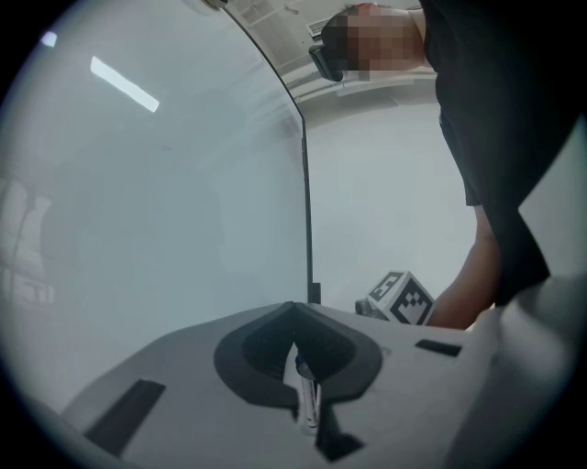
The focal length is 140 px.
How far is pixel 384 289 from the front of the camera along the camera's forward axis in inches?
6.06

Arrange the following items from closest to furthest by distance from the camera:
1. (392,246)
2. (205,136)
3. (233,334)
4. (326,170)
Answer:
(233,334) < (205,136) < (392,246) < (326,170)

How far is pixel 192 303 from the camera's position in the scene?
8.7 cm

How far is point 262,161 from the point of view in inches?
7.67

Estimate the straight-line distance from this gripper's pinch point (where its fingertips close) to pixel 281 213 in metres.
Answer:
0.143

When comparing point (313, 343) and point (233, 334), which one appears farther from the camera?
point (313, 343)

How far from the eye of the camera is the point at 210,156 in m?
0.115

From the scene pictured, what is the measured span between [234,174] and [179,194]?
0.070m

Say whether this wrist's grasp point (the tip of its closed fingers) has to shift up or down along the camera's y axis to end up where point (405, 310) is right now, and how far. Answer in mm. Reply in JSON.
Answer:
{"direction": "down", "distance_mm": 29}

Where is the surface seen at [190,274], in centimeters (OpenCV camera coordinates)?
(-8.0, 3.2, 9.1)

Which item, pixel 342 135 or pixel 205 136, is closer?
pixel 205 136

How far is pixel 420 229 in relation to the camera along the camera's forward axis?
0.623 metres

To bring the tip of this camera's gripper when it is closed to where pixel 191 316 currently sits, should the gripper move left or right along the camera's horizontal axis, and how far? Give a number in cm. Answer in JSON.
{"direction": "left", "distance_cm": 8.9}

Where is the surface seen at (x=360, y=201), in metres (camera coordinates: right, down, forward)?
(0.434, -0.205, 0.821)

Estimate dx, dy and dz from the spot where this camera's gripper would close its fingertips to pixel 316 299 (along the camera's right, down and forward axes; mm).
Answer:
(41, 84, 158)

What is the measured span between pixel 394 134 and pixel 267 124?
123.8 cm

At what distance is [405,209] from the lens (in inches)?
27.07

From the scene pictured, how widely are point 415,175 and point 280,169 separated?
99.8cm

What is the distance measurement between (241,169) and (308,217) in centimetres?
19.2

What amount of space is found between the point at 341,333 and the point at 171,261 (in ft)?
0.386

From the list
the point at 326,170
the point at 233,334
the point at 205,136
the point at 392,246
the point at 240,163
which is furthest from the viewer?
the point at 326,170

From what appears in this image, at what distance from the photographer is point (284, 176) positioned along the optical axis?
0.251 m

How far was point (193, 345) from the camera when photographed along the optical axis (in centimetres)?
4.2

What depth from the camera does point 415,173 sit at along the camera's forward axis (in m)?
0.702

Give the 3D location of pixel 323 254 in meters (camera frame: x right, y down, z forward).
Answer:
(0.185, 0.125, 0.830)

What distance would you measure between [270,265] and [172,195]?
0.441ft
